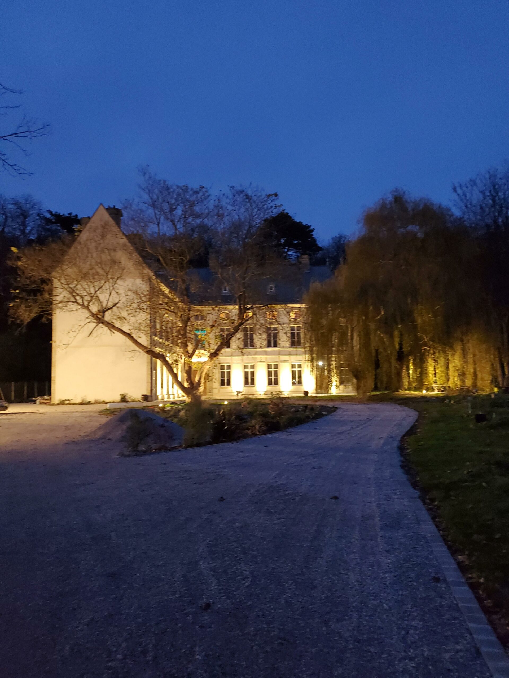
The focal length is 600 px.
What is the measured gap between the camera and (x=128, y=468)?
10273 mm

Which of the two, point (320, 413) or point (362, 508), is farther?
point (320, 413)

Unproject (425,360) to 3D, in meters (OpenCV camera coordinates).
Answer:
(7.70, 0.96, 26.72)

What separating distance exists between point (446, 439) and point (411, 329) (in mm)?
14886

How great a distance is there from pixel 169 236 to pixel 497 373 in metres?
16.2

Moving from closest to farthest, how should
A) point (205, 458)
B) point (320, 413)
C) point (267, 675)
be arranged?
point (267, 675)
point (205, 458)
point (320, 413)

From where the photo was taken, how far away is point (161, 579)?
4.65m

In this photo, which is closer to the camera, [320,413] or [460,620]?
[460,620]

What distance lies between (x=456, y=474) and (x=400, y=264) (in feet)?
66.4

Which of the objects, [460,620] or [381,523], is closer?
[460,620]

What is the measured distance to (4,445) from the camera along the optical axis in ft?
46.1

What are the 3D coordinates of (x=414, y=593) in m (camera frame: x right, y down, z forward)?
(1.16, 1.84, 4.29)

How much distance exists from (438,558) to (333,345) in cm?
2338

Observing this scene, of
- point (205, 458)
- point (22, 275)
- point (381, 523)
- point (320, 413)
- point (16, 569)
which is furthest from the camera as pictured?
point (22, 275)

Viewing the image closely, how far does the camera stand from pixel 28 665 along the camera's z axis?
3285 mm

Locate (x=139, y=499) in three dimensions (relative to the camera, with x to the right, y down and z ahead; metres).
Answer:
(-1.46, 2.05, 7.58)

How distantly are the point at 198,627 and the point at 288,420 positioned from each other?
13.4 m

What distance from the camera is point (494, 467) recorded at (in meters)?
8.53

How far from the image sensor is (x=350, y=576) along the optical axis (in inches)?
185

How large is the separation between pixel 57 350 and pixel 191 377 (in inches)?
510

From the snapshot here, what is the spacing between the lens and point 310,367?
96.2ft

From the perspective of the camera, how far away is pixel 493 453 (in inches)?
380

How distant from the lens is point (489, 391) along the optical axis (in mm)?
25891
